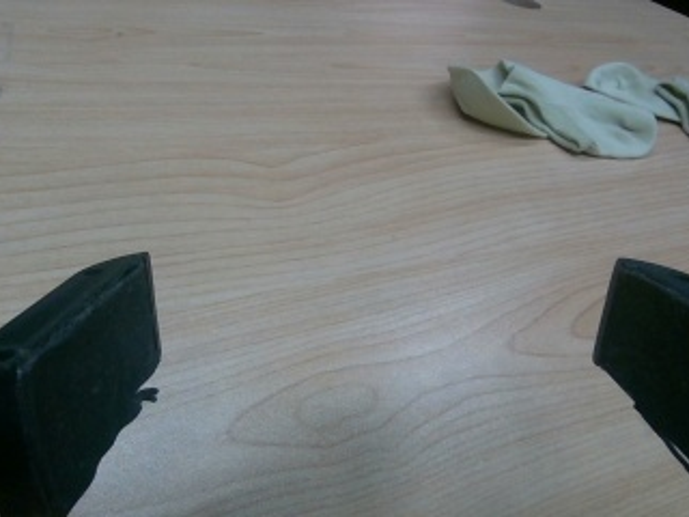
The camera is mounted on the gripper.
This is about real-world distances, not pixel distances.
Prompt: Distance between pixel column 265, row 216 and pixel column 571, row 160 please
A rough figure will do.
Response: It comes to 0.18 m.

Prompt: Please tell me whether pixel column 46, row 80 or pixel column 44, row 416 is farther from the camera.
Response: Pixel column 46, row 80 is the farther one.

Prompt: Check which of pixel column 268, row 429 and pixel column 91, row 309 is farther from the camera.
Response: Pixel column 268, row 429 is deeper.

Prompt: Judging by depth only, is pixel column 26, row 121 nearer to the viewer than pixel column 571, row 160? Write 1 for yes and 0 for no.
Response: 1

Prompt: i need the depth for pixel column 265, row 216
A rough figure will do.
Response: Depth: 0.19 m.

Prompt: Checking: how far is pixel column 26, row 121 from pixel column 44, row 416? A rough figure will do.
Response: Best guess: 0.21 m.

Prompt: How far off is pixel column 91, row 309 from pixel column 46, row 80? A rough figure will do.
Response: It comes to 0.24 m.

